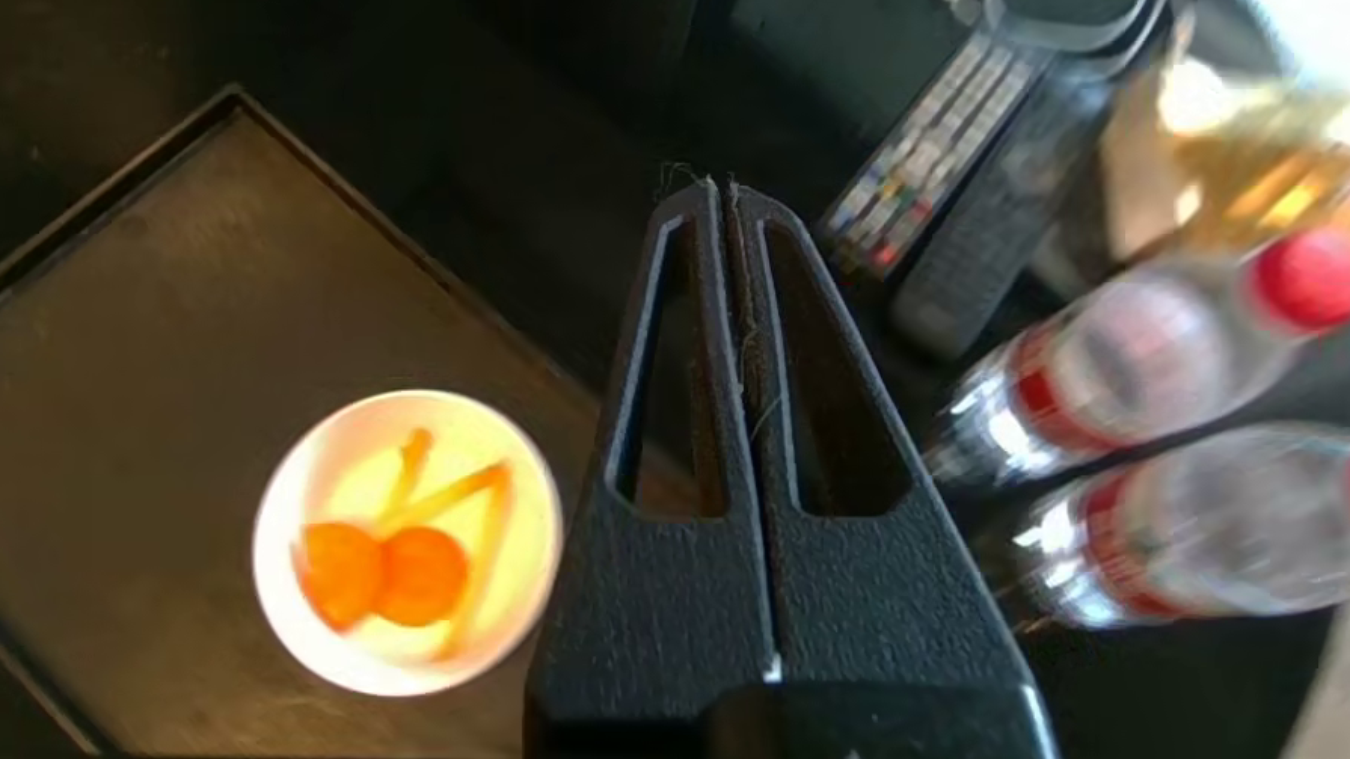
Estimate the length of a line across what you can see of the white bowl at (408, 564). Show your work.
Physical span ≈ 12.6 cm
Endpoints: (408, 391), (408, 694)
Span in pixels = 694 − 391 = 303 px
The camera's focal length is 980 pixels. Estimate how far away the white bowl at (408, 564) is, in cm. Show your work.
Distance from the camera = focal length × physical span / span in pixels = 980 × 12.6 / 303 = 40.8 cm
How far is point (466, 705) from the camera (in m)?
0.420
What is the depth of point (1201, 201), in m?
0.540
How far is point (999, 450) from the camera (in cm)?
47.0
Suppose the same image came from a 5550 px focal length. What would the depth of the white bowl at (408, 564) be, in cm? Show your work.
Distance from the camera = focal length × physical span / span in pixels = 5550 × 12.6 / 303 = 230.8 cm
